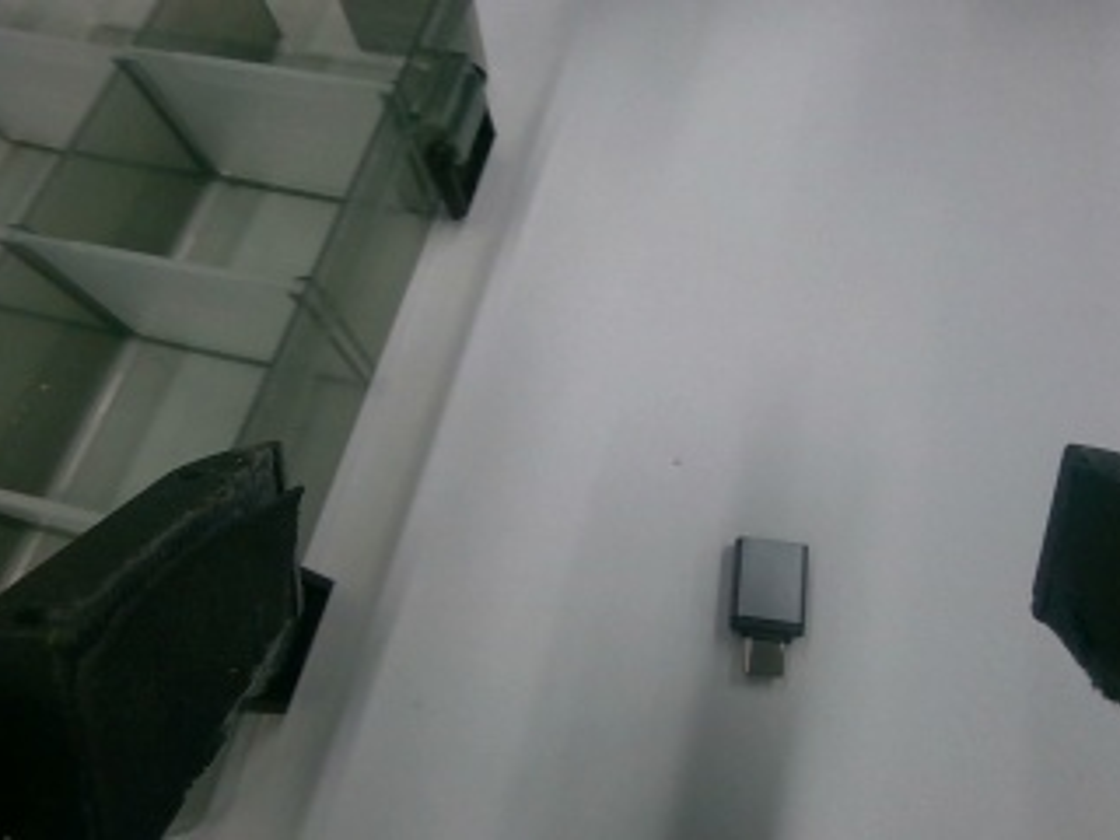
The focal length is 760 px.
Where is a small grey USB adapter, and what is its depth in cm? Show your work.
Position in the image: (771, 565)
Endpoints: (762, 677), (772, 541)
Span in the image = √((772 − 762)² + (677 − 541)²) = 136 px
Physical span ≈ 2.7 cm
Distance = focal length × physical span / span in the image = 760 × 2.7 / 136 = 15.1 cm
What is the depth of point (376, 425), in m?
0.175
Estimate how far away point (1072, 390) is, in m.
0.172
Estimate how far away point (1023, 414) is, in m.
0.171
